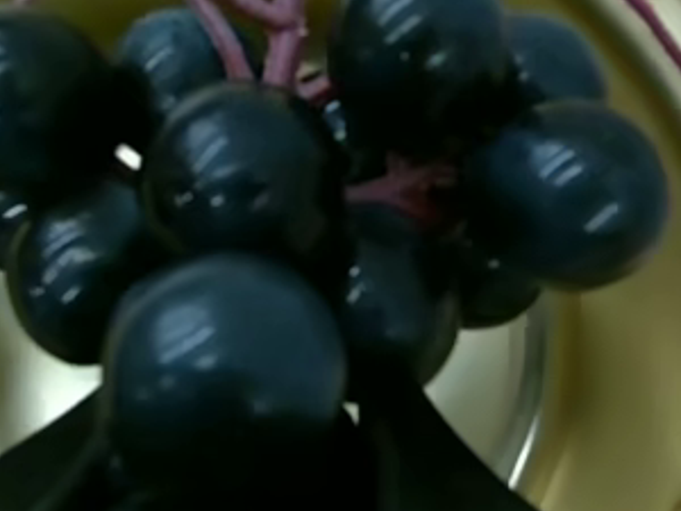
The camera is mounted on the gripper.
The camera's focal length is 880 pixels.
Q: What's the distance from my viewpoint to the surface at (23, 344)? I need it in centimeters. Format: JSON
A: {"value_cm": 18.2}
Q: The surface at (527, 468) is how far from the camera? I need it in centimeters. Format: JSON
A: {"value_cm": 17.8}
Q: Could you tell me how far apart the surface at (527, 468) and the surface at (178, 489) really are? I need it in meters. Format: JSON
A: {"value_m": 0.110}
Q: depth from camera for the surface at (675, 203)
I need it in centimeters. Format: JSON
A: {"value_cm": 13.2}
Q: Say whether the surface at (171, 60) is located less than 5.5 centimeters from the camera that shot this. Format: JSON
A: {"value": false}
